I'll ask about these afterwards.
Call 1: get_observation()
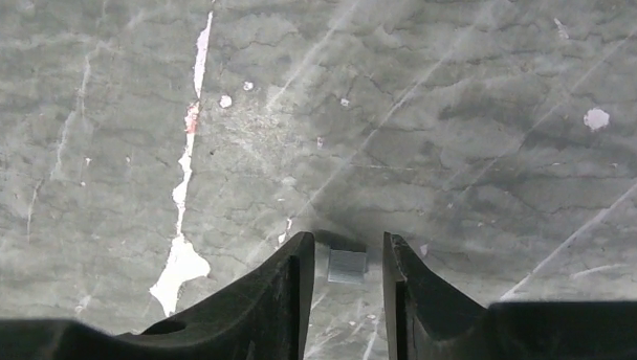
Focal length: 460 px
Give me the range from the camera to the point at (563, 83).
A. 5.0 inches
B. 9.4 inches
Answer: A.
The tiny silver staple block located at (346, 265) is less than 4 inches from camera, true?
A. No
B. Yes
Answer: A.
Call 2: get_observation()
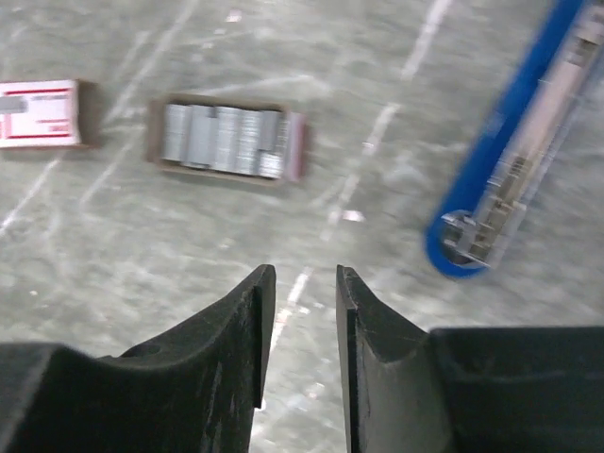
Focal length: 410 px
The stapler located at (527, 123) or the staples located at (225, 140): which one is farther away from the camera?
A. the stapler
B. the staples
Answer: B.
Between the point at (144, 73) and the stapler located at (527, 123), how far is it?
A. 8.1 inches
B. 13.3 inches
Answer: A.
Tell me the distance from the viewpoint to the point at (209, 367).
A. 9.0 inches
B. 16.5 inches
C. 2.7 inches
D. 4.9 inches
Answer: C.
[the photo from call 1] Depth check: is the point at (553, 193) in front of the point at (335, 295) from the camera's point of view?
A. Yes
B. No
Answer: A.
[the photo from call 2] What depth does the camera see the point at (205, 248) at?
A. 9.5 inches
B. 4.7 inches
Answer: A.
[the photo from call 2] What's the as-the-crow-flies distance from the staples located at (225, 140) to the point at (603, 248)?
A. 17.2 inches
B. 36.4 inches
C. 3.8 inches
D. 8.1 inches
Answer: D.
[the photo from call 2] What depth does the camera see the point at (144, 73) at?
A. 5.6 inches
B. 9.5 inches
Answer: B.
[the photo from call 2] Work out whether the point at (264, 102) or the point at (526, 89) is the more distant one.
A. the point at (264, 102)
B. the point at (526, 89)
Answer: A.
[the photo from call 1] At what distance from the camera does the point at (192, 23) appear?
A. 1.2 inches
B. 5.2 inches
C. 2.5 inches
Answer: B.
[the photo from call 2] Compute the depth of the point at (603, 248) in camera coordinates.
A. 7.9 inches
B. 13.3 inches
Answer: A.
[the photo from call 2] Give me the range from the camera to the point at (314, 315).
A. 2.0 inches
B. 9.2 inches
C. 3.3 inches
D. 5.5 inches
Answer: B.
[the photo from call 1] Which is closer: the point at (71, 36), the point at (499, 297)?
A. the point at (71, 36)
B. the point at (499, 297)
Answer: A.
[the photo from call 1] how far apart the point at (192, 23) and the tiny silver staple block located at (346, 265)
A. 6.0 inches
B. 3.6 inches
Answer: B.
